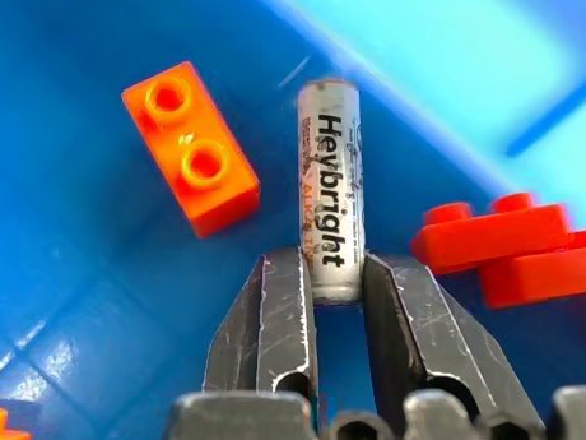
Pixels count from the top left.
Question: Give the pixel coordinates of the battery. It may not be in the frame, in which case answer "can't see it".
Answer: (329,190)

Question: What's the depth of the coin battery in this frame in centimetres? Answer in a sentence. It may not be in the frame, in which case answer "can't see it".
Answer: can't see it

